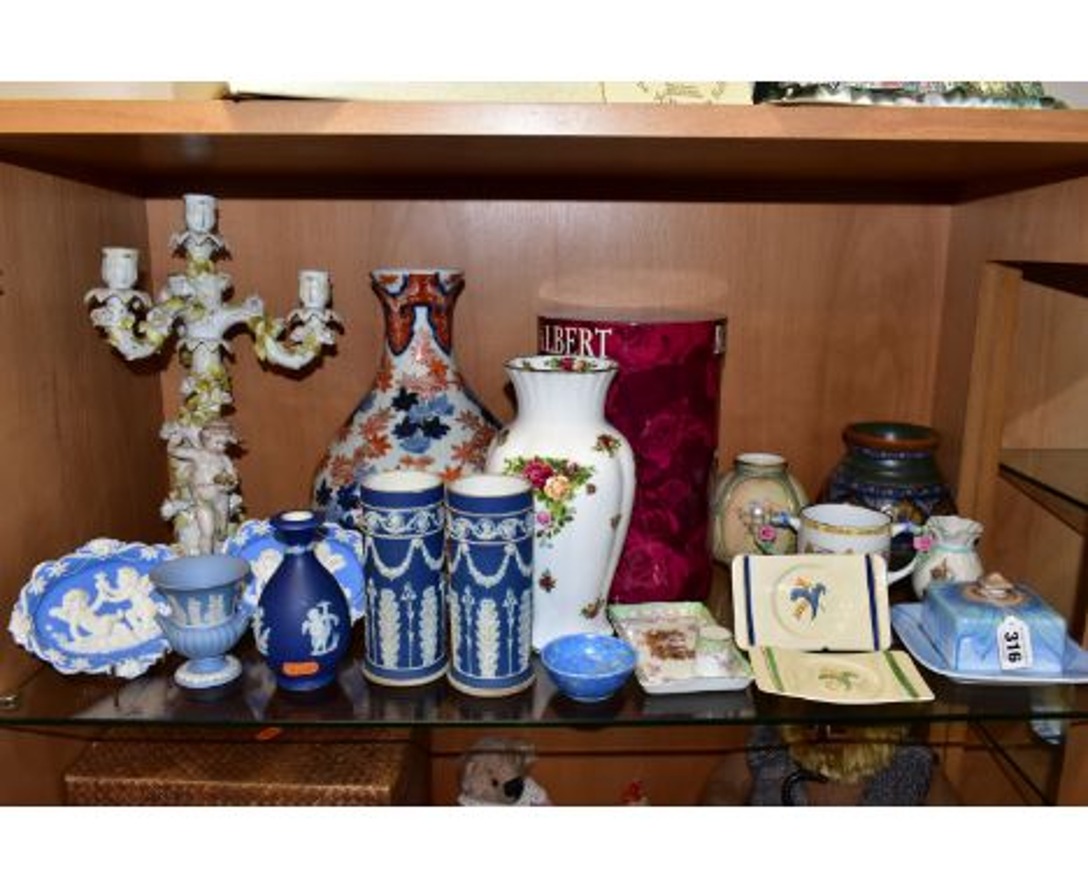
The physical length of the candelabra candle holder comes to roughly 297 millimeters.
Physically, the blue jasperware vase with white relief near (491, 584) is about 165 millimeters in length.
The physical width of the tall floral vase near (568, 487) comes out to 113 millimeters.
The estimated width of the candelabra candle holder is 172 millimeters.
